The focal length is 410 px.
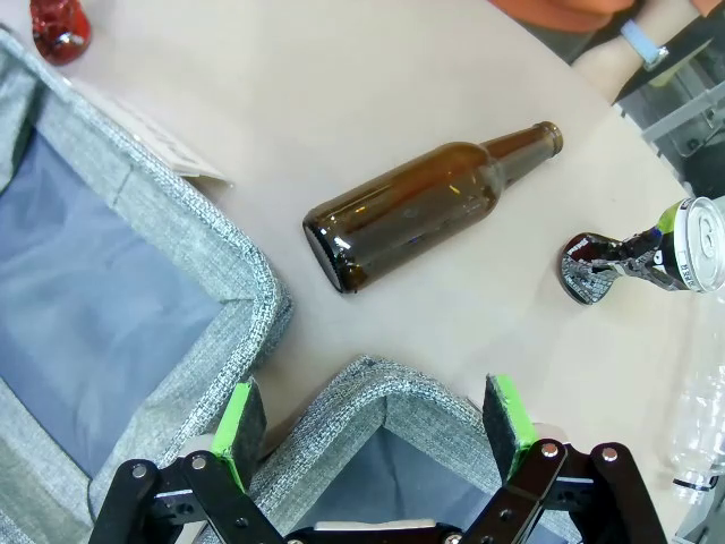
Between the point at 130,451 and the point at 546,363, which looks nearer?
the point at 130,451

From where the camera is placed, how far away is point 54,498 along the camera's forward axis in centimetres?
18.8

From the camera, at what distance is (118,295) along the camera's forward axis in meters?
0.234

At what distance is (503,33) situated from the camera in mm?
312

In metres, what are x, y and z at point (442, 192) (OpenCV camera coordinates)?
(0.045, -0.051, 0.229)

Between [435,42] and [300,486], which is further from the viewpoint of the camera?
[435,42]

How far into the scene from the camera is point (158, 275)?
0.238 meters

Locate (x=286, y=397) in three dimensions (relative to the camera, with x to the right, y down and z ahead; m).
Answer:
(-0.048, 0.073, 0.246)

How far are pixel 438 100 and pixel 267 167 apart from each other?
0.457 feet

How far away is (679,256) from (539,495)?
0.170m

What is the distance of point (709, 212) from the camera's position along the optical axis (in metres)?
0.168

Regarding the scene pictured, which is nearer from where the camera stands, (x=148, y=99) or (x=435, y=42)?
(x=148, y=99)

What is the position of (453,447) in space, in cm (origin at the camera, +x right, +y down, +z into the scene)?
(5.5, 10.2, 23.3)

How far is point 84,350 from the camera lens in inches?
8.85

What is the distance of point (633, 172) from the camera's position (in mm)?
312

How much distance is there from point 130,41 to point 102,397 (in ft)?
0.917

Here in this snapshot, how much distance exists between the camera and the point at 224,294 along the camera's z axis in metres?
0.229

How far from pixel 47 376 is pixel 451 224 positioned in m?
0.288

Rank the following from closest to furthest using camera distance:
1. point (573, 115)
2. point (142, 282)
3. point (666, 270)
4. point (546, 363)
point (666, 270)
point (142, 282)
point (546, 363)
point (573, 115)

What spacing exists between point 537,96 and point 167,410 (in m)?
0.362

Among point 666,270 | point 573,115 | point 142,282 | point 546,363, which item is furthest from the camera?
point 573,115

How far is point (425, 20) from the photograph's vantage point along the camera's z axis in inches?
11.86

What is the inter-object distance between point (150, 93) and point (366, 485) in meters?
0.314
